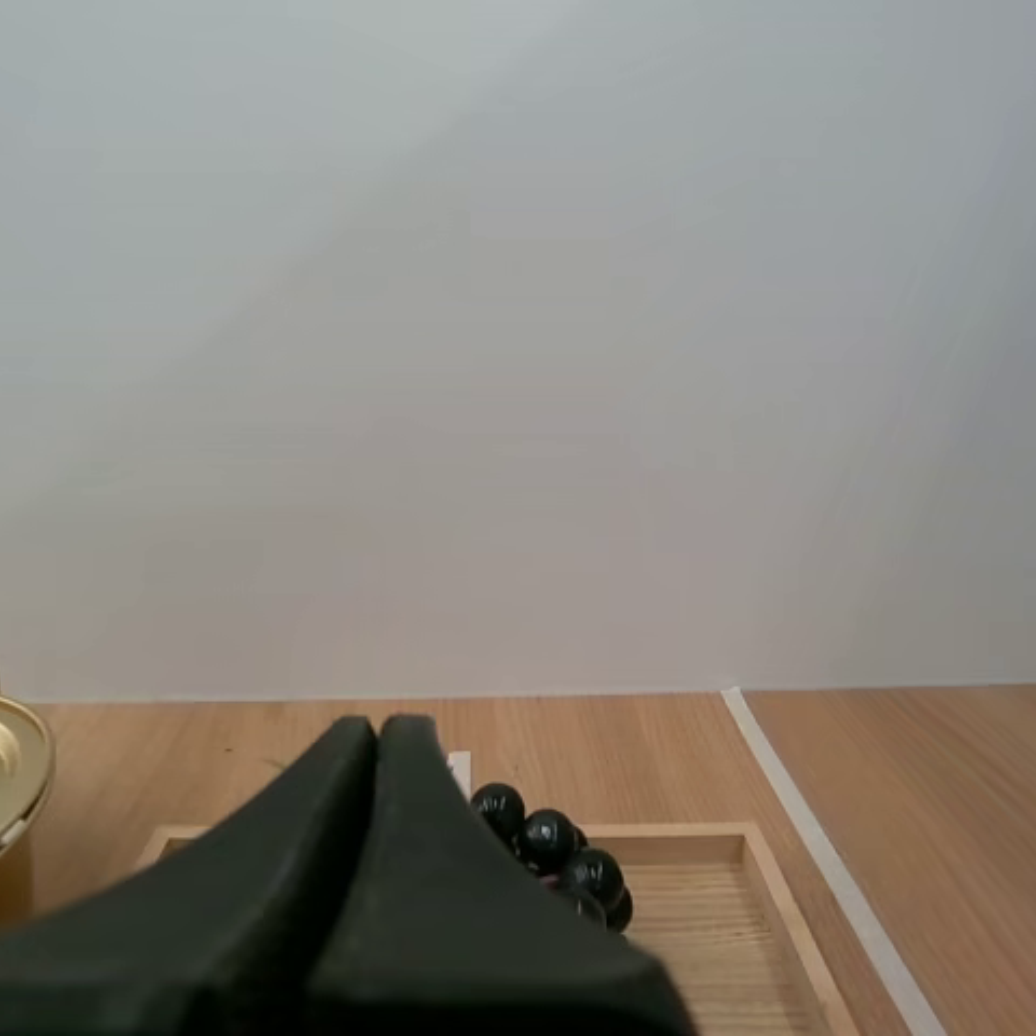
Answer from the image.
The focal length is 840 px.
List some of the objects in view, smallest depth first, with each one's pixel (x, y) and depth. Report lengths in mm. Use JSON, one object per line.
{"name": "shiny black ball", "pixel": [596, 873], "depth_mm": 280}
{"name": "shiny black ball", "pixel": [547, 838], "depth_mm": 291}
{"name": "shiny black ball", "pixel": [501, 806], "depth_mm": 302}
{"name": "wooden tray", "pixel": [715, 903], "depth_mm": 334}

